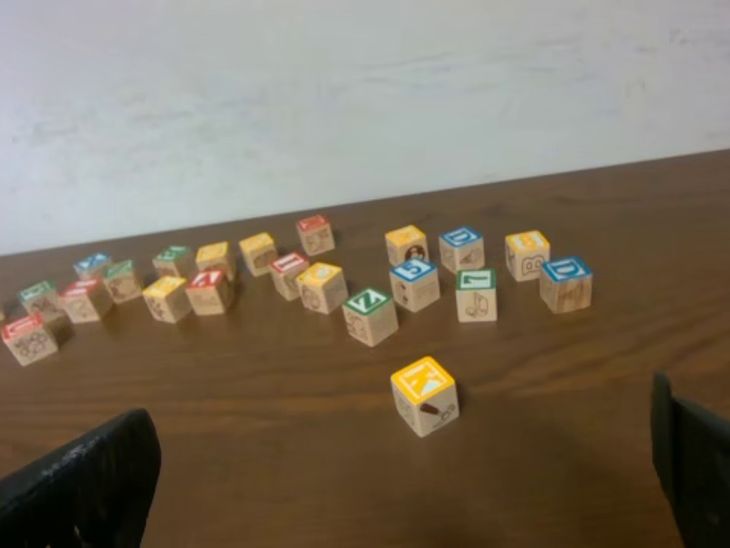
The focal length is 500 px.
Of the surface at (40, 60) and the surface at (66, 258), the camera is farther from the surface at (66, 258).
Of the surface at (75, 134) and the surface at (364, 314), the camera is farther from the surface at (75, 134).
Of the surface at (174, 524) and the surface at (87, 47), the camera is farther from the surface at (87, 47).
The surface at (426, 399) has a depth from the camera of 288 millimeters.
